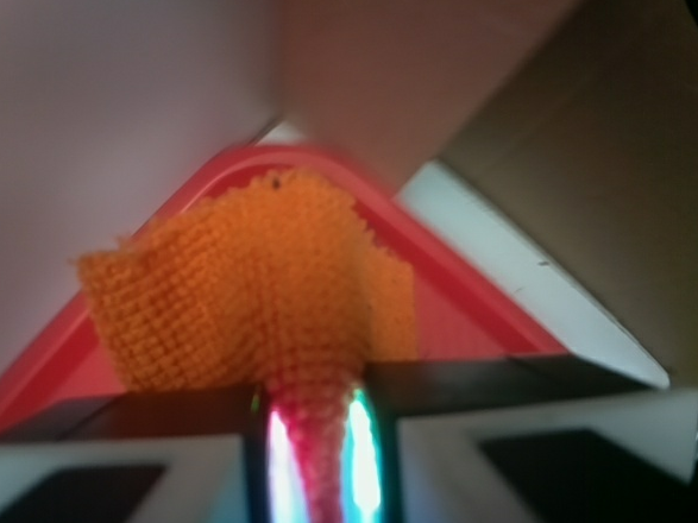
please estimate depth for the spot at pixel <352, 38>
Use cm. 13.7 centimetres
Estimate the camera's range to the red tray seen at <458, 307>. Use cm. 21.7 centimetres
